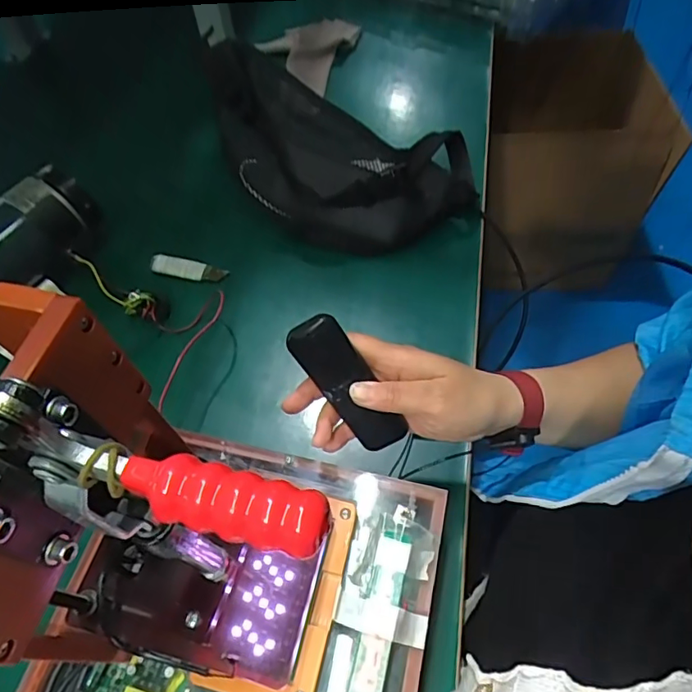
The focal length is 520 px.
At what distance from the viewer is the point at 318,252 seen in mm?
597

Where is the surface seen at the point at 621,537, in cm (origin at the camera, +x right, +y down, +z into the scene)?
(13.5, 9.4, 25.6)

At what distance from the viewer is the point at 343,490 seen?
38.2cm

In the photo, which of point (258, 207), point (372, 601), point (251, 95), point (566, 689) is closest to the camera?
point (566, 689)

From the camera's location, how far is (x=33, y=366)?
19.0cm

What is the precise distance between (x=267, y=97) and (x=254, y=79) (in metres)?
0.021

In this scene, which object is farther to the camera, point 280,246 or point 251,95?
point 280,246

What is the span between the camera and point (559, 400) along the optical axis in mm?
378

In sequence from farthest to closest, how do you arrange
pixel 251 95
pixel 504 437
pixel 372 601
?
pixel 251 95
pixel 504 437
pixel 372 601

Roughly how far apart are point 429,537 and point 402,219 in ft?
1.177

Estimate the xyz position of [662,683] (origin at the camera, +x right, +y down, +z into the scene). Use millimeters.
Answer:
(126, 134, 207)

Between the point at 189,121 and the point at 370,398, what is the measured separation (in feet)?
1.359

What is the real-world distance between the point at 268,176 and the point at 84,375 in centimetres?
39.8

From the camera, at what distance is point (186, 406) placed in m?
0.506

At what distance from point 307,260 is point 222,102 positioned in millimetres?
183

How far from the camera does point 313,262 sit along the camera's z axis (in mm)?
599

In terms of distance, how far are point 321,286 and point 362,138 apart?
164mm

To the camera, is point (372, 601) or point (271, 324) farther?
point (271, 324)

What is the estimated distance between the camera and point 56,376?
7.90 inches

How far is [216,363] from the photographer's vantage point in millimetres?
530

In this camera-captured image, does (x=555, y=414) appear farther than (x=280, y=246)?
No

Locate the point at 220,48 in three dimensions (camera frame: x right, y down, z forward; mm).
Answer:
(-121, -286, 501)

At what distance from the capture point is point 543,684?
0.247m
